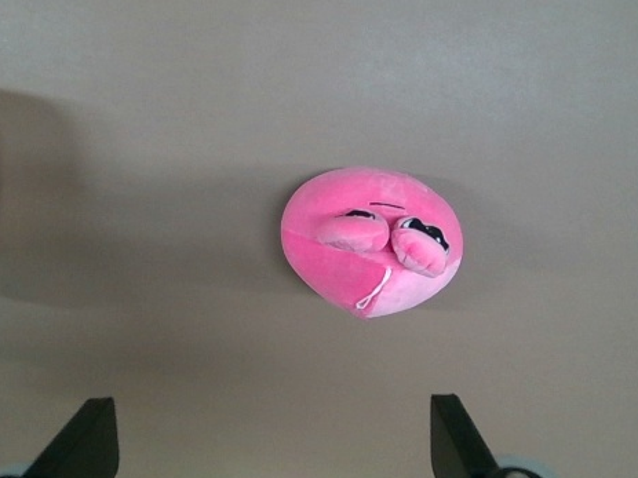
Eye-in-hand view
**Question:** What about the hot-pink toy near (x=371, y=237), within 40 cm of the jaw tips?
[a] Yes
[b] No
**Answer:** a

